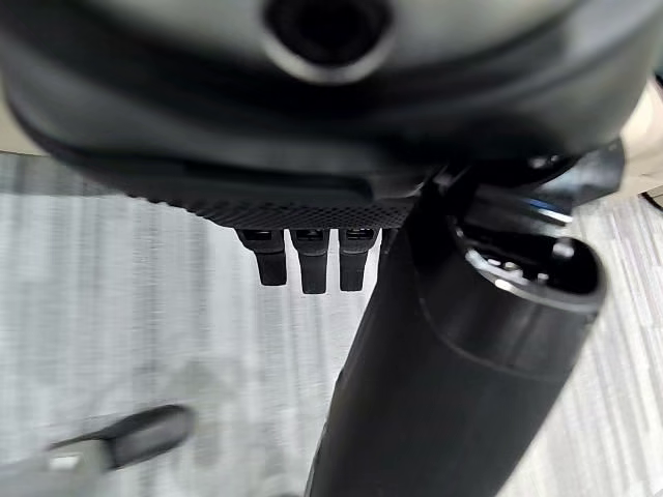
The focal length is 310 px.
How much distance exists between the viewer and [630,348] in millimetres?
945

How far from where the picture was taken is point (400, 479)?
7.1 cm

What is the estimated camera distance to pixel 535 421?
6.1 cm

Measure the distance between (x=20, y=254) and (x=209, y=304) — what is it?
322 millimetres

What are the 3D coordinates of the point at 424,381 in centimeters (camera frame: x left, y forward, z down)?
(-1.5, 6.2, 2.4)

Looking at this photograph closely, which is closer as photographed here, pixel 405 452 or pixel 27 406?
pixel 405 452

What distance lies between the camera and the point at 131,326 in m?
0.55

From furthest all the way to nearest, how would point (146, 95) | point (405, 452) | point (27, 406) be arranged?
point (27, 406) → point (405, 452) → point (146, 95)

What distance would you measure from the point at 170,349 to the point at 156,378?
2.00 inches

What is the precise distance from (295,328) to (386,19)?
24.91 inches

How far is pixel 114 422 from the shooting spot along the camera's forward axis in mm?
512

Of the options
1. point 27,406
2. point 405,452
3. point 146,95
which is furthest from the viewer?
point 27,406

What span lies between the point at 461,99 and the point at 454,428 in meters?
0.06

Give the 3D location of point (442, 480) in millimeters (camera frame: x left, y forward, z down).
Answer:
(-21, 68, 47)

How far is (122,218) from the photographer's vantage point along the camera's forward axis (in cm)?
58.6

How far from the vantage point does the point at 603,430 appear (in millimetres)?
881

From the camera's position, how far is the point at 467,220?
0.06 m

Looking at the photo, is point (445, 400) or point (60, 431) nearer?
point (445, 400)

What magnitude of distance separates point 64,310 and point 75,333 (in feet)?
0.14

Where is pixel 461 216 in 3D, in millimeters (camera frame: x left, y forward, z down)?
(-22, 61, -9)

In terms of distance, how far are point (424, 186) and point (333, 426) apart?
67mm

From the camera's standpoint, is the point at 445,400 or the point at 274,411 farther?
the point at 274,411

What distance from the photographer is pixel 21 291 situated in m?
0.52
